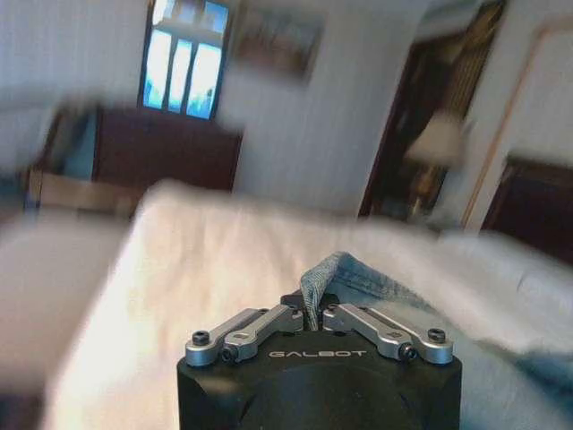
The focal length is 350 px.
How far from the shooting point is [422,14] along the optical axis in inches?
135.56

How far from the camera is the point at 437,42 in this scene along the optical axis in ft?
10.419

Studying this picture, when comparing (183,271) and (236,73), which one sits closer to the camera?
(183,271)

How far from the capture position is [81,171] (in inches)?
127.12

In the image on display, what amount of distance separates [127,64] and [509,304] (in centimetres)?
327.4

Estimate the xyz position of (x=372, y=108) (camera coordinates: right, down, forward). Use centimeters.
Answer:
(90.1, -116.7, 371.2)

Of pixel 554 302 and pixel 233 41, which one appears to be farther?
pixel 233 41

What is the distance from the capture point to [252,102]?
3410 millimetres

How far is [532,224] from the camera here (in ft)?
6.661

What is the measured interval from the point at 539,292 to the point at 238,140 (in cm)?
236.6

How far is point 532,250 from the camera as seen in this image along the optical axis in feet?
6.587

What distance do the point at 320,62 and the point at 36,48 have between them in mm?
2441

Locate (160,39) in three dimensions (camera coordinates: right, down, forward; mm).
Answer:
(-1086, -1548, 3020)

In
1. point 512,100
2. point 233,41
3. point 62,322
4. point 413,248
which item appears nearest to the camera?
point 62,322

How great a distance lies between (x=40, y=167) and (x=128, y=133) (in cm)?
66.3

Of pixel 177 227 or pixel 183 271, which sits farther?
pixel 177 227

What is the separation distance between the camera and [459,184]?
8.676ft

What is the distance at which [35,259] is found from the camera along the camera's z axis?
3.890 feet

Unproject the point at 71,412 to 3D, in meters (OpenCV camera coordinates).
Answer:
(-0.305, 0.273, 0.494)

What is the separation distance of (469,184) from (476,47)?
106.2 cm

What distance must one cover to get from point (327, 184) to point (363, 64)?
127.4 cm

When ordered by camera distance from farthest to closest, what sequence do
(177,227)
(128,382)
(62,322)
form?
(177,227)
(62,322)
(128,382)

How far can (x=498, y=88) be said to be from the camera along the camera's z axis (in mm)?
2442
